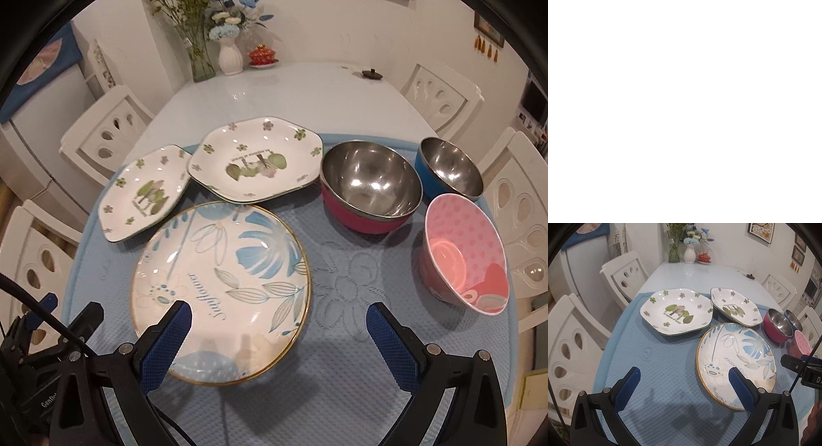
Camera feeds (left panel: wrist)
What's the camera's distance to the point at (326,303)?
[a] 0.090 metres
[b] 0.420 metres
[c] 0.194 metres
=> c
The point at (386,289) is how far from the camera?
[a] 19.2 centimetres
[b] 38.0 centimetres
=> a
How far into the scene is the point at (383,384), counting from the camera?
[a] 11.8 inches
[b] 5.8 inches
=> b
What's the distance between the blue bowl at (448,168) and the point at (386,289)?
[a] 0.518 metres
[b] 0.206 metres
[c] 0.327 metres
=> b
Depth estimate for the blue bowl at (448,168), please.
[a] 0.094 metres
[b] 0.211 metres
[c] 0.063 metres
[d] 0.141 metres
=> b
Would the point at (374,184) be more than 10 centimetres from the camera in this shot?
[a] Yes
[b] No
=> a
